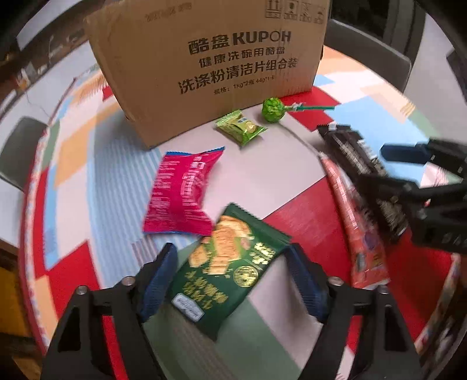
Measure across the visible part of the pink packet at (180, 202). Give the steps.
True span ≈ 6.1 cm
Edge pixels: (176, 232), (188, 153)
Span in pixels = √((188 - 176)² + (232 - 153)²) = 80 px
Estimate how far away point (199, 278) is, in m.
0.105
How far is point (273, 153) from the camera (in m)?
0.158
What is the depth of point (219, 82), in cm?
14.0
